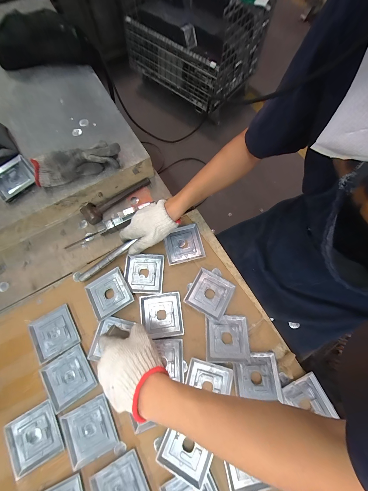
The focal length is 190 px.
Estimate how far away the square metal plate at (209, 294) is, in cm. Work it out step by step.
Edge pixels: (218, 270), (195, 309)
True size ≈ 10.2 cm
Apparent size = √((218 − 195)² + (309 − 270)²) = 45 px
Distance from the camera = focal length × true size ÷ apparent size = 190 × 10.2 ÷ 45 = 43.1 cm
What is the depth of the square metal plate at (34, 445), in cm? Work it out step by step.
Edge pixels: (48, 400), (16, 480)
True size ≈ 16.5 cm
Apparent size = √((48 − 16)² + (480 − 400)²) = 86 px
Distance from the camera = focal length × true size ÷ apparent size = 190 × 16.5 ÷ 86 = 36.5 cm
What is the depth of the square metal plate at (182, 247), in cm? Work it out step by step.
Edge pixels: (165, 249), (201, 240)
True size ≈ 9.2 cm
Apparent size = √((201 − 165)² + (249 − 240)²) = 37 px
Distance from the camera = focal length × true size ÷ apparent size = 190 × 9.2 ÷ 37 = 47.2 cm
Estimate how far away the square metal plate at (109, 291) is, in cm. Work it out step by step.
Edge pixels: (90, 303), (127, 284)
True size ≈ 9.4 cm
Apparent size = √((127 − 90)² + (303 − 284)²) = 42 px
Distance from the camera = focal length × true size ÷ apparent size = 190 × 9.4 ÷ 42 = 42.5 cm
